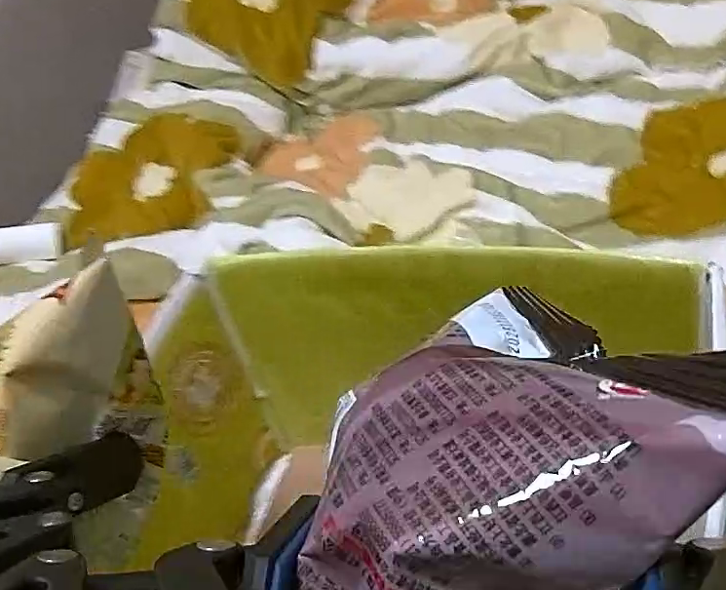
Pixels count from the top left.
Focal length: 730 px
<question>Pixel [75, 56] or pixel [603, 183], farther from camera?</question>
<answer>Pixel [75, 56]</answer>
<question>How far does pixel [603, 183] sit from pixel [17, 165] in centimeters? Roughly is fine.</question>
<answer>95 centimeters</answer>
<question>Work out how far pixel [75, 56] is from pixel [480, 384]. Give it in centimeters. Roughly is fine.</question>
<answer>136 centimeters</answer>
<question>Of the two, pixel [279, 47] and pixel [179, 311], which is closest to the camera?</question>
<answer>Pixel [179, 311]</answer>
